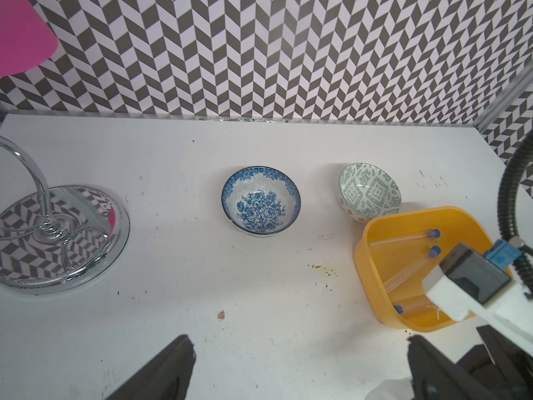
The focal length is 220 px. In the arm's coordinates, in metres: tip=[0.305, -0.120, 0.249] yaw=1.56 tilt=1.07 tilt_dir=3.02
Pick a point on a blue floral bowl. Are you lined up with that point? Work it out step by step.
Blue floral bowl: pixel (261, 195)
Where the gripper would land, going straight down: (250, 362)
Gap right in the picture ≈ -0.003 m
Gap up in the picture ≈ 0.230 m
Picture right, in the arm's axes = (cos(yaw), sin(yaw)) = (cos(1.56), sin(1.56)) = (0.011, 1.000)
Picture up, in the arm's axes = (-sin(yaw), cos(yaw)) = (-1.000, 0.011)
Move = gap right × picture right + gap up × picture up = -0.003 × (0.011, 1.000) + 0.230 × (-1.000, 0.011) = (-0.230, 0.000) m
Target = tip + move = (0.305, -0.120) + (-0.230, 0.000) = (0.075, -0.120) m
Length of the move = √((-0.230)² + 0.000²) = 0.230 m
Lined up (within 0.02 m)? 0.230 ≥ 0.02, so no
